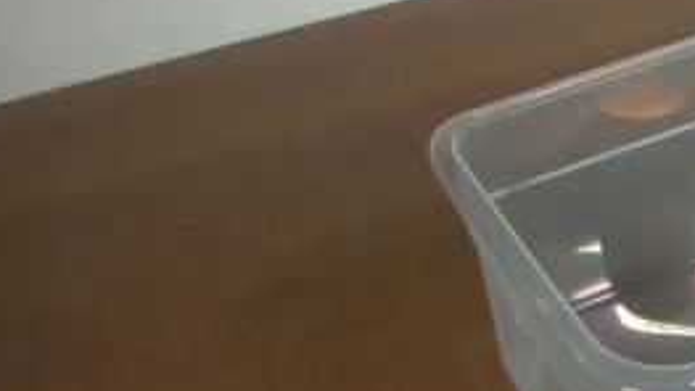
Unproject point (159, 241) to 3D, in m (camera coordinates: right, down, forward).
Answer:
(-0.093, 0.022, 0.441)

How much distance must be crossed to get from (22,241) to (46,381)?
11.6 centimetres

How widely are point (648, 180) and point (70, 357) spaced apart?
0.25m

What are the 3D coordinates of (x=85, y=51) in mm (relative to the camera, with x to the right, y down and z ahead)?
(-185, -103, 611)

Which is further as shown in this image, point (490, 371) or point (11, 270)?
point (11, 270)

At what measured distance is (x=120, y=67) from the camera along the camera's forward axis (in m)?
0.62

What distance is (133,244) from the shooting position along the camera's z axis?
444 mm

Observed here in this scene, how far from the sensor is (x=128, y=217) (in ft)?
1.53

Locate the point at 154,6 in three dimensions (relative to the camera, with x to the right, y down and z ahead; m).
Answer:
(-0.135, -0.134, 0.600)

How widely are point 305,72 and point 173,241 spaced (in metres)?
0.17

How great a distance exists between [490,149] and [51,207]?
0.29m

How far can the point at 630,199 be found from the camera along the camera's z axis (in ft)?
1.05

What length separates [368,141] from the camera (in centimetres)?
47.7

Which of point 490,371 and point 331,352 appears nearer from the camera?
point 490,371

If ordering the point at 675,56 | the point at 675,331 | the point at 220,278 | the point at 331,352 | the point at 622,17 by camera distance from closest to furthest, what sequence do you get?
the point at 675,56, the point at 675,331, the point at 331,352, the point at 220,278, the point at 622,17

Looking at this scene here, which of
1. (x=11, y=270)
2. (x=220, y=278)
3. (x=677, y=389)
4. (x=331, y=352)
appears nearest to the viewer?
(x=677, y=389)

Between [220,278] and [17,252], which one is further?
[17,252]

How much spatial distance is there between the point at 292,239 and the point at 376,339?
0.09 meters

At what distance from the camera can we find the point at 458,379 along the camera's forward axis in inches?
12.90

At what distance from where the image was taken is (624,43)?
1.665 feet

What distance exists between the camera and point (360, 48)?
575 mm

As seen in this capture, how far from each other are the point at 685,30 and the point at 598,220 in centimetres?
23.9

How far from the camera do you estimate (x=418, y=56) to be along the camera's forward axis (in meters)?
0.55
